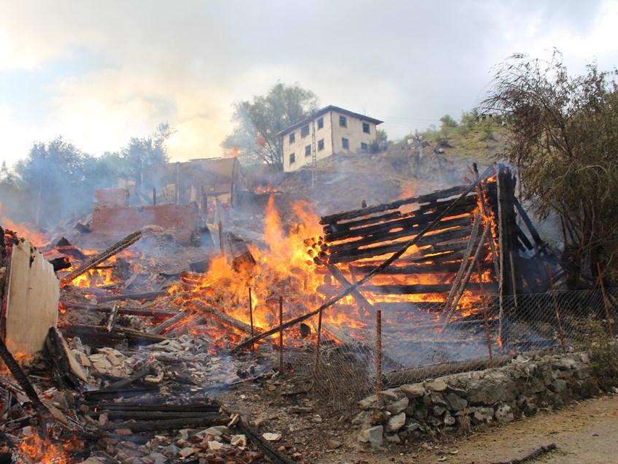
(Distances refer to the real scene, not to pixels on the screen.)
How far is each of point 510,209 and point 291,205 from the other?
900 inches

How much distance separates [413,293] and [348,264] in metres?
2.19

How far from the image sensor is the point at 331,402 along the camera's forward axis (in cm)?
710

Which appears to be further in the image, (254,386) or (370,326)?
(370,326)

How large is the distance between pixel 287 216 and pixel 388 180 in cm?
965

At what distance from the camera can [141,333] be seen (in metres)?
10.7

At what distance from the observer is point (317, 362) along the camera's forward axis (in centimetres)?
739

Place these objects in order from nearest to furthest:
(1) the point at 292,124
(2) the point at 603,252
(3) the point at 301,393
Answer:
(3) the point at 301,393 → (2) the point at 603,252 → (1) the point at 292,124

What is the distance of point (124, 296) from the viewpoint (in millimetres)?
14345

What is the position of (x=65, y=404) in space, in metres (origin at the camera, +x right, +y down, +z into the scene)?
(-3.46, 2.46, 5.58)

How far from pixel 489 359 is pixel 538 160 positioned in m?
7.24

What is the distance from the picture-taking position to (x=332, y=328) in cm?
1050

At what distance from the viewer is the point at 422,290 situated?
34.8ft

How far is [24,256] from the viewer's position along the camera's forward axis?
7.40 m

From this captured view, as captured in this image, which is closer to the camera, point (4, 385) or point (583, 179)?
point (4, 385)

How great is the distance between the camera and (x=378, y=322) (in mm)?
6012

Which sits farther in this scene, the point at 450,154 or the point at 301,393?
the point at 450,154

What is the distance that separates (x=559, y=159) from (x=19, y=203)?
46.1 metres

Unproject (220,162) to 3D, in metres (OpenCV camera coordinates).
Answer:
(-8.45, -6.68, 37.70)

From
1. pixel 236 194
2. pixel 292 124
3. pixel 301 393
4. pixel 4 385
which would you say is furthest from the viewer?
pixel 292 124

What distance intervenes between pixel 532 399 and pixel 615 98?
9.93m

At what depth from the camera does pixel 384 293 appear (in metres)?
11.3

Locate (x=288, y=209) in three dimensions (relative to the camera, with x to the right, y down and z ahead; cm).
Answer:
(-165, -184, 3193)
